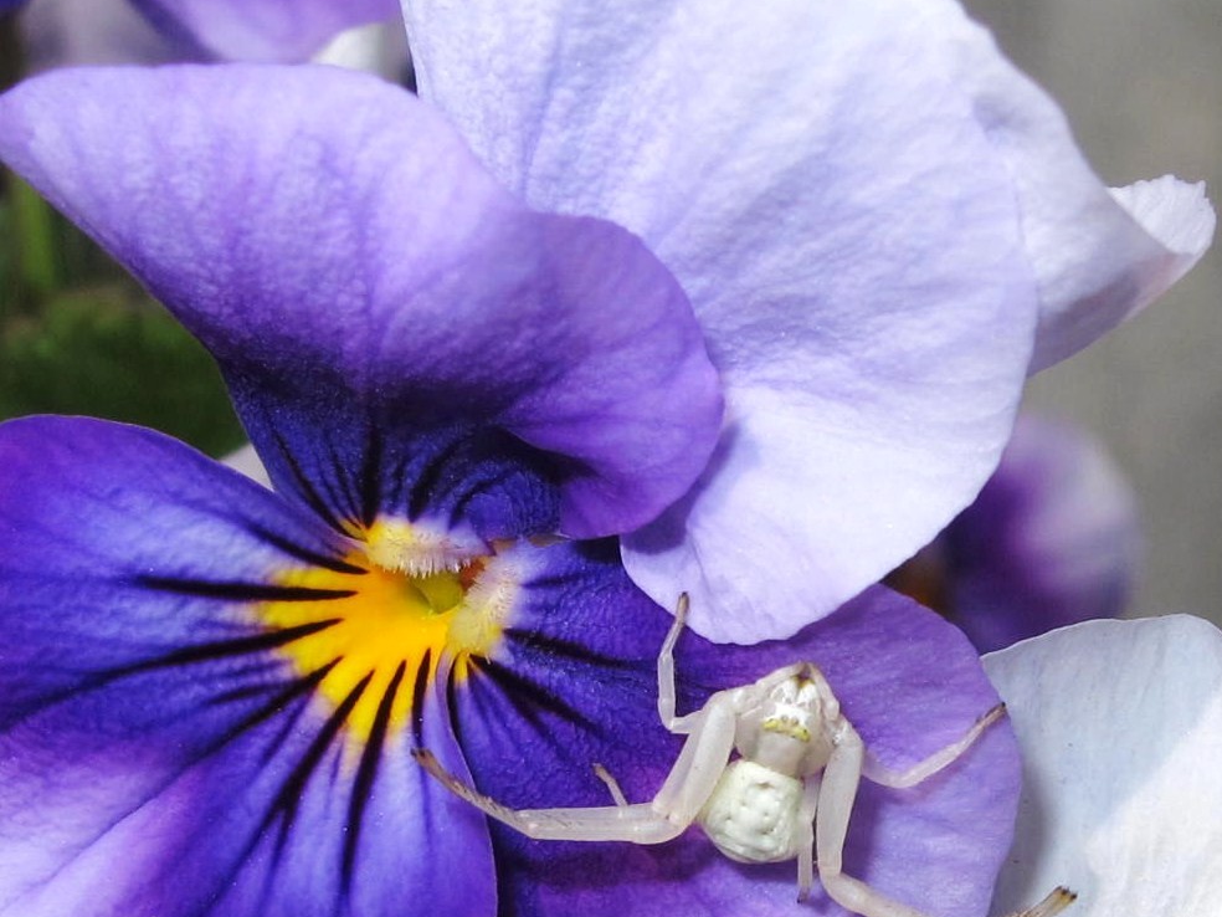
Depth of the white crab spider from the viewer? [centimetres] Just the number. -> 10.6
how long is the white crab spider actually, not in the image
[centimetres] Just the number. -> 2.6
